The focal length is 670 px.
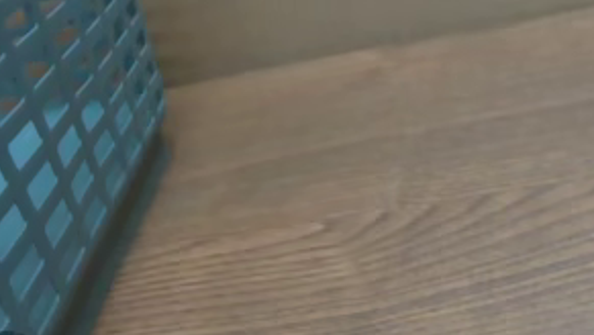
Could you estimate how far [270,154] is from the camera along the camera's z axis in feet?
1.65

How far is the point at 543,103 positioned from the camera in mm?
455

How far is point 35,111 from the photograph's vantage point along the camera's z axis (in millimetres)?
336

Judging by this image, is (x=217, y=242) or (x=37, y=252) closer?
(x=37, y=252)

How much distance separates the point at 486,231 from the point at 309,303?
0.10 meters

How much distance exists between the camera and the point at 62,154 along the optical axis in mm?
361

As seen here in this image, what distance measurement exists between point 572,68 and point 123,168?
13.01 inches

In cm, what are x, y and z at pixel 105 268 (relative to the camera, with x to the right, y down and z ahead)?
(-11.2, 5.9, 41.2)

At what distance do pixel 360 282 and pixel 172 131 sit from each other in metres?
0.28

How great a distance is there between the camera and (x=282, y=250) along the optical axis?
1.318 ft

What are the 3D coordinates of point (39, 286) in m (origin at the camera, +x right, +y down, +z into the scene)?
(-0.120, 0.056, 0.332)

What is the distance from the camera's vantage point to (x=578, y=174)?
378 millimetres

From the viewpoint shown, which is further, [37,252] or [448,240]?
[448,240]

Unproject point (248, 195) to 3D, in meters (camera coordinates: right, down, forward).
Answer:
(-0.032, 0.019, 0.464)

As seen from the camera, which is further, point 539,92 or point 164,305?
point 539,92

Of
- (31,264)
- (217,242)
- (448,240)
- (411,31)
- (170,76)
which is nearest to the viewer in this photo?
(31,264)

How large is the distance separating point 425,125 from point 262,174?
12.3 centimetres

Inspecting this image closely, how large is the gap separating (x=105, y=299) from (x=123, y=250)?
41 millimetres

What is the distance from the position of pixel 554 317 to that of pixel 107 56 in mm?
302

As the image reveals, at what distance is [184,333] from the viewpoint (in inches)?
14.40

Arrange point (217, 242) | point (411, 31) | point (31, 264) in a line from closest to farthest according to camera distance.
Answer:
point (31, 264)
point (217, 242)
point (411, 31)

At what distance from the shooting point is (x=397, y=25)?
0.61 meters

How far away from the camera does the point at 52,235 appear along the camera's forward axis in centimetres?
35.2
